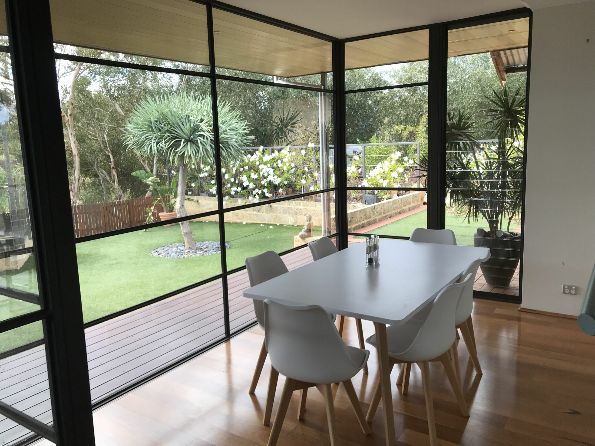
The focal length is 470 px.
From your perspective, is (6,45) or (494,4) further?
(494,4)

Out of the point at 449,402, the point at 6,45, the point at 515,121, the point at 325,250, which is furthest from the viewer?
the point at 515,121

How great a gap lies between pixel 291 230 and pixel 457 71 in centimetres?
245

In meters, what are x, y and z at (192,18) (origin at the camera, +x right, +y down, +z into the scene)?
(-0.85, -1.65, 3.83)

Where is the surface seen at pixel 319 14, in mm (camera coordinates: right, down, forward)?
(213, -2002, 4555)

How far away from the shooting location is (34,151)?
245cm

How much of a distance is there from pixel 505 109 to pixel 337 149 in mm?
1967

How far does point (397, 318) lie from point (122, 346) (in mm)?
2184

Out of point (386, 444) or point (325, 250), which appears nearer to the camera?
point (386, 444)

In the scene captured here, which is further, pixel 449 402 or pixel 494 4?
pixel 494 4

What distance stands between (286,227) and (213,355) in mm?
1679

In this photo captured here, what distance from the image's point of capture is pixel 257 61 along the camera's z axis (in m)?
4.60

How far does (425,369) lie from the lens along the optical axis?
8.79 feet

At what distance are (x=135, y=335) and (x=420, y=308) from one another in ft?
7.20

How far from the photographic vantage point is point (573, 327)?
4.25 metres

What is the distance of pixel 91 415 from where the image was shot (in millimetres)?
2783

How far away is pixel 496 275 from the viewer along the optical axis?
16.7ft

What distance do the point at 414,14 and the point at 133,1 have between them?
2.67m

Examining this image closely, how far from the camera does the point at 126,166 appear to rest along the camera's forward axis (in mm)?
3367

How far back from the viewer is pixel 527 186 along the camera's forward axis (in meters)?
4.58

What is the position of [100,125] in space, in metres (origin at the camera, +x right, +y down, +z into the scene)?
(-1.32, -0.65, 3.19)

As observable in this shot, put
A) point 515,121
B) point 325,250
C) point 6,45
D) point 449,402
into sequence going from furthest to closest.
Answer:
point 515,121 > point 325,250 > point 449,402 > point 6,45

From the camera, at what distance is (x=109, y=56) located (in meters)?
3.21
